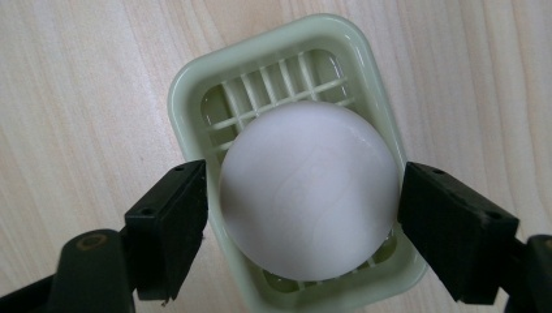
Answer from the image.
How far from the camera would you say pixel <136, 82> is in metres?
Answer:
0.145 meters.
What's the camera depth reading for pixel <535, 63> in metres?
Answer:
0.140 meters.
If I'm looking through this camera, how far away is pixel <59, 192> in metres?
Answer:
0.153 meters.
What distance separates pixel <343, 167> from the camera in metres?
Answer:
0.093 meters.
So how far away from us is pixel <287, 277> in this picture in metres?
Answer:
0.101 meters.
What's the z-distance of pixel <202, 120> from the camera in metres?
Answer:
0.123 meters.
